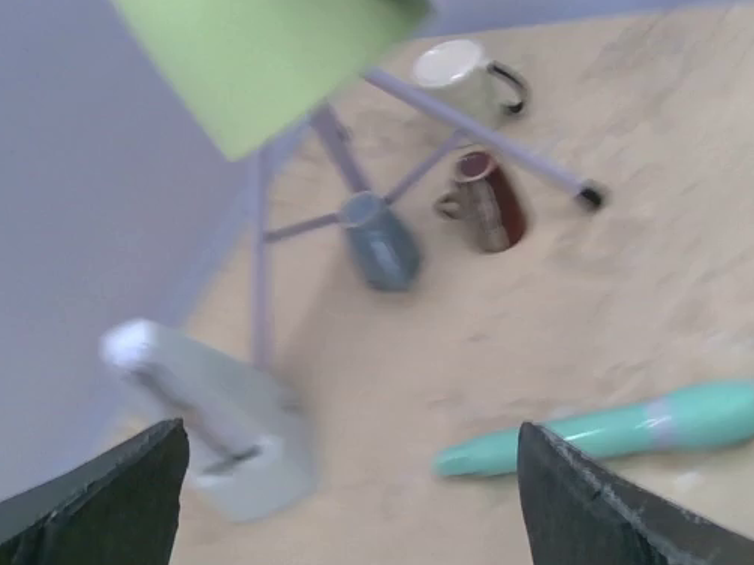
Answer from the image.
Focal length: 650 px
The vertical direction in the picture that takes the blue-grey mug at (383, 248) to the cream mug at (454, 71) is up.
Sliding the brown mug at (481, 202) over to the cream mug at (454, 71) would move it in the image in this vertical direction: up.
